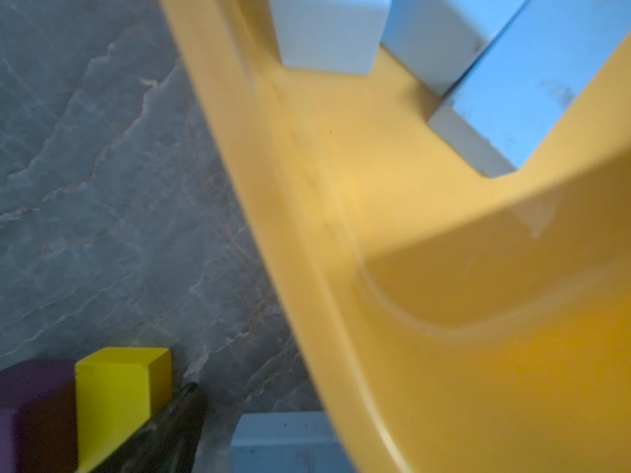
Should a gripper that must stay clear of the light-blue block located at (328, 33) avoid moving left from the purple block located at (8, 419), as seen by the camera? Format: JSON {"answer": "no"}
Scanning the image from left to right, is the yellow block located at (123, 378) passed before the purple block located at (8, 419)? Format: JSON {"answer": "no"}
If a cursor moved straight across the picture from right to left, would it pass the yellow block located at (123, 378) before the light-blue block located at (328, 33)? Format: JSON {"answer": "no"}
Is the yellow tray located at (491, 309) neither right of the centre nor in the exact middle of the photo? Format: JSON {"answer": "no"}
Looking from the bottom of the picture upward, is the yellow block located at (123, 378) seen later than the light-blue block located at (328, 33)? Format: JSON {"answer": "no"}
